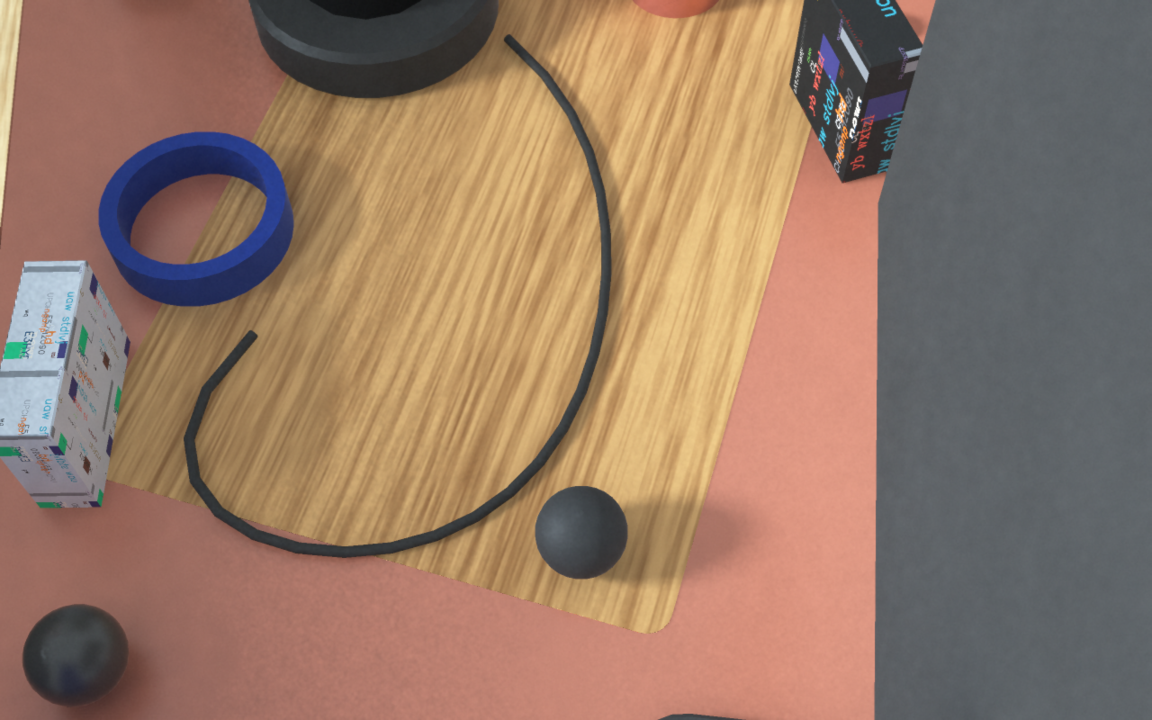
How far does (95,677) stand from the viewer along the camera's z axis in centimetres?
58.1

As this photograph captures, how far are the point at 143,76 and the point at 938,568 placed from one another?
0.579m

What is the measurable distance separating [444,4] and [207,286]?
206 mm

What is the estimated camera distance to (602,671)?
613 mm

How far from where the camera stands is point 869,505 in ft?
2.140

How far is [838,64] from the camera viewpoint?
70.8cm

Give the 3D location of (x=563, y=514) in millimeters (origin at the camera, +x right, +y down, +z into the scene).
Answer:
(-5, 67, 607)

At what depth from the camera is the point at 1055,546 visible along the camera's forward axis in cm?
27.1

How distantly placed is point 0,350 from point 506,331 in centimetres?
25.3

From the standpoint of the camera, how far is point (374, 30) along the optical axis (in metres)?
0.763

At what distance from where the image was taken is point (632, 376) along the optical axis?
2.260ft

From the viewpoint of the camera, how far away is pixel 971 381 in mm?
361

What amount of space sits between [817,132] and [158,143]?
351mm

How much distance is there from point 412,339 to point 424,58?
0.544ft

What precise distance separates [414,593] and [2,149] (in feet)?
4.968

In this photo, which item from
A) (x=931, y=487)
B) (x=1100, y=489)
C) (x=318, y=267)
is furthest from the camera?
(x=318, y=267)

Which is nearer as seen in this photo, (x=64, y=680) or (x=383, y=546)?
(x=64, y=680)

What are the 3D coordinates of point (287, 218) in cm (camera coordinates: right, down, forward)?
(-14.9, -7.3, 72.3)

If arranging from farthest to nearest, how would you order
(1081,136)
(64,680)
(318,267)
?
(318,267) > (64,680) > (1081,136)

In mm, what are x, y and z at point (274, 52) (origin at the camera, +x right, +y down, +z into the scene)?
(-168, -171, 782)

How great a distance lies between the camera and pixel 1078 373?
266mm

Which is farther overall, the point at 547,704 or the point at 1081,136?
the point at 547,704
